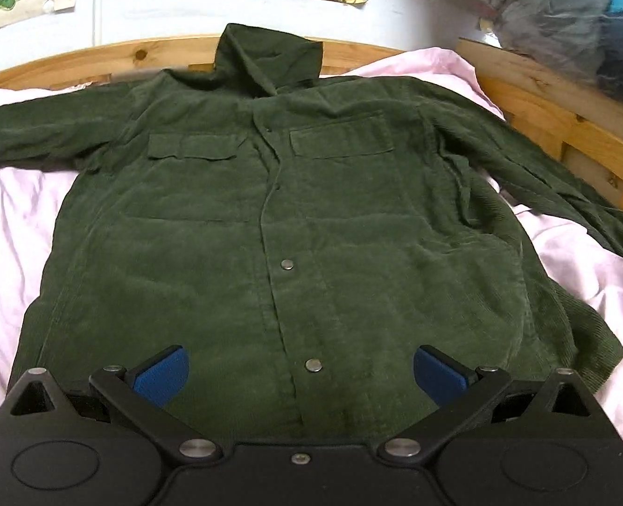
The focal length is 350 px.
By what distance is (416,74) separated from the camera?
0.597 metres

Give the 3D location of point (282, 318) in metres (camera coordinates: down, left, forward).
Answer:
(0.055, 0.024, 0.286)

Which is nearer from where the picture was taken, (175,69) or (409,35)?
(175,69)

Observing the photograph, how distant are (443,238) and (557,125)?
0.357 m

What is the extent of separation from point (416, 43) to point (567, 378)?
83.1 centimetres

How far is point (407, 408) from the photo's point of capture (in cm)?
22.1

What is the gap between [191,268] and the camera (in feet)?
1.030

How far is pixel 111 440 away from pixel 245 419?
6.57 inches

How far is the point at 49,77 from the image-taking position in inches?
16.87

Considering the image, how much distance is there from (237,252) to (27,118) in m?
0.363

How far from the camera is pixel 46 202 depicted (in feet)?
1.119

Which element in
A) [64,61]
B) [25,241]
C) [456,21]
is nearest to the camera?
[25,241]

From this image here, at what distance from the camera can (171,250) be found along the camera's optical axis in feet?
1.059

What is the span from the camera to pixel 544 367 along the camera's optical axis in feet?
0.833

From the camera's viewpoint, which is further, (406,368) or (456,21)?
(456,21)

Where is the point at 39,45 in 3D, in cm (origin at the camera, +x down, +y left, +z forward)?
(-40.9, 51.9, 42.5)

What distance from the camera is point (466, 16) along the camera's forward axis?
0.664 metres

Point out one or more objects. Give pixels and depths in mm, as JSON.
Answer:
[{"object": "green corduroy jacket", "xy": [278, 202], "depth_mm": 410}]
